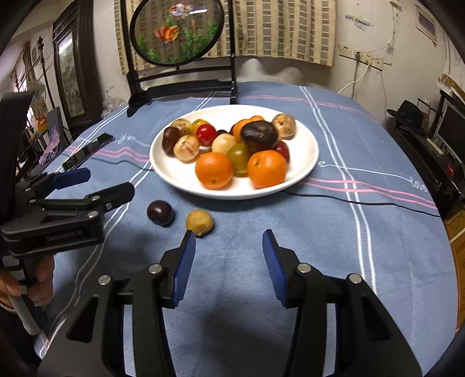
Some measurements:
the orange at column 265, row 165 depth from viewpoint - 18.4 cm
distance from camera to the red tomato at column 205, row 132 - 24.4 cm
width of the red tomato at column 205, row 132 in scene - 2.9 cm
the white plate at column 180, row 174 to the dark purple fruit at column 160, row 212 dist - 7.4 cm
